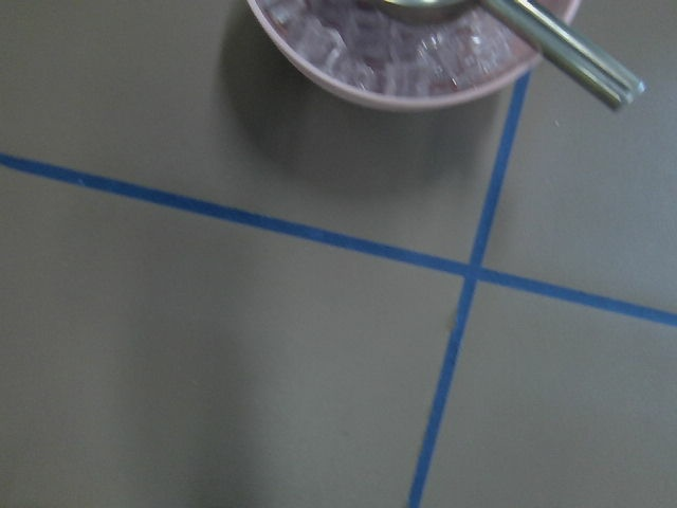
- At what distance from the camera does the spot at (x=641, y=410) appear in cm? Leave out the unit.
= 37.8
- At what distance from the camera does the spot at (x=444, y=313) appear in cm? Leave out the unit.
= 36.3
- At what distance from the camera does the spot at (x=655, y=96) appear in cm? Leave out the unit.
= 37.3
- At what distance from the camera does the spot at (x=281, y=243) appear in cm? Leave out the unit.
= 35.2
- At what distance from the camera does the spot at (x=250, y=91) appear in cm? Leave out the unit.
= 34.8
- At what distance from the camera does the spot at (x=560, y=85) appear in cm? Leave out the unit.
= 36.7
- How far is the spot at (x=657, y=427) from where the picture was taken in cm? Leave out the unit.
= 37.9
